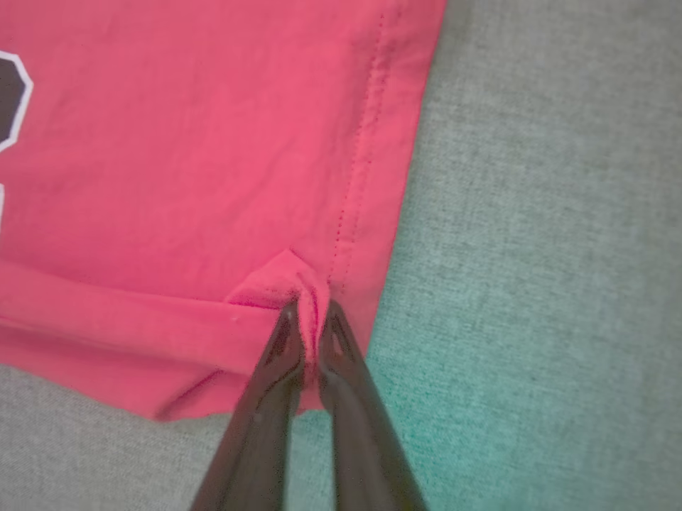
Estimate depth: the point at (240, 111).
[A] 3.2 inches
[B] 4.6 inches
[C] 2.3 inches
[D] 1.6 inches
B
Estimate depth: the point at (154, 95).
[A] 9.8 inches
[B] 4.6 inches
B
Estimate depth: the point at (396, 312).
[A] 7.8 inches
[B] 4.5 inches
B
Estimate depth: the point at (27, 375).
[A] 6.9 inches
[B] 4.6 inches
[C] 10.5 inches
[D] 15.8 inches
B
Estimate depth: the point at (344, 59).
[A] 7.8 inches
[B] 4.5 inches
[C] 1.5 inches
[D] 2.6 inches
B
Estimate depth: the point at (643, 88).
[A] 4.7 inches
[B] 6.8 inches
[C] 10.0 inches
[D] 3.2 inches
A
